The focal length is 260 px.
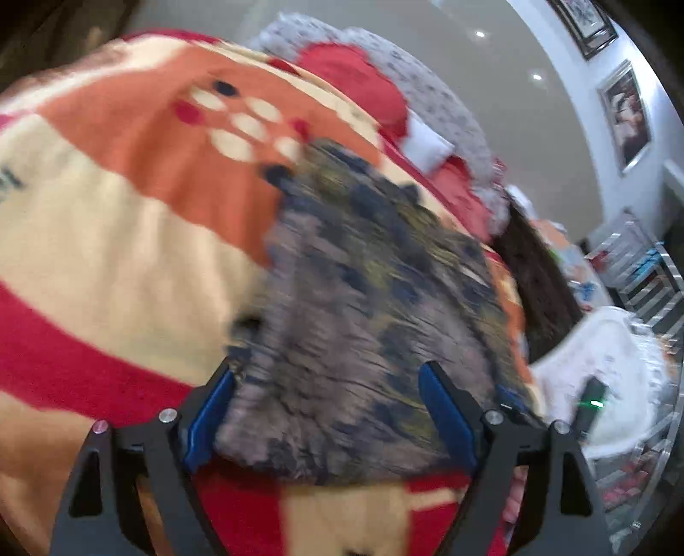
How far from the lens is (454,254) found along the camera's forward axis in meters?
0.313

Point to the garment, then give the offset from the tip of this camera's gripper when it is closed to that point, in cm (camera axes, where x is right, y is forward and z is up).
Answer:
(368,325), offset (2.4, 3.1, 1.4)

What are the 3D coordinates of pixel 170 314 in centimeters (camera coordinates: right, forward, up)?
(-6.9, 9.8, -1.0)

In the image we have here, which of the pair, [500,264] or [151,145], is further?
[500,264]

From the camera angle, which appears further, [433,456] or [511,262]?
[511,262]

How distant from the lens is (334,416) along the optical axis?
12.1cm

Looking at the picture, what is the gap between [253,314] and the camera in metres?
0.122

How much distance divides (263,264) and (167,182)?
0.078 m

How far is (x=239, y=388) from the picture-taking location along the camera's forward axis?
94mm

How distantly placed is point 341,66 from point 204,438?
85.8 centimetres

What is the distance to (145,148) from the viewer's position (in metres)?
0.112

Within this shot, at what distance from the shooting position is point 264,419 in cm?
9.4

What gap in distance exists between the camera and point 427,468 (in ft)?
0.435

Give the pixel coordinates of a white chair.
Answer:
(599, 377)

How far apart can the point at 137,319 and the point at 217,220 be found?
75 millimetres

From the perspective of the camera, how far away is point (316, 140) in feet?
0.767

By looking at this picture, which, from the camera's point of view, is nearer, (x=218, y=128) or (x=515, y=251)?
(x=218, y=128)

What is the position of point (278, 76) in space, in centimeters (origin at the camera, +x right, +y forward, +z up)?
(-6.6, 24.5, 27.3)

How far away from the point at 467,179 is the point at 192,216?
112.4 centimetres
